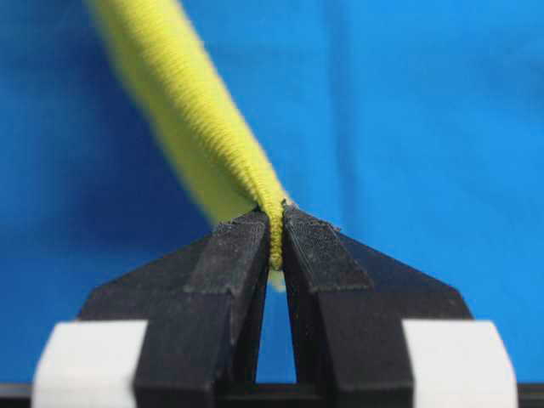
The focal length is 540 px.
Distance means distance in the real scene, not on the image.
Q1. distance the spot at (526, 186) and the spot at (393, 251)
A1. They're about 3.6 inches apart.

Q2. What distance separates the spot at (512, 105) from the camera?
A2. About 13.2 inches from the camera.

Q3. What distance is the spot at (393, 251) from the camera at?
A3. 12.1 inches.

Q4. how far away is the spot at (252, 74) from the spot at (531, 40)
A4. Best guess: 7.2 inches.

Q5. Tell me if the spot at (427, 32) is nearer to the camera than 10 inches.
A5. no

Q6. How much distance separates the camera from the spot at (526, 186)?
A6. Approximately 12.7 inches.

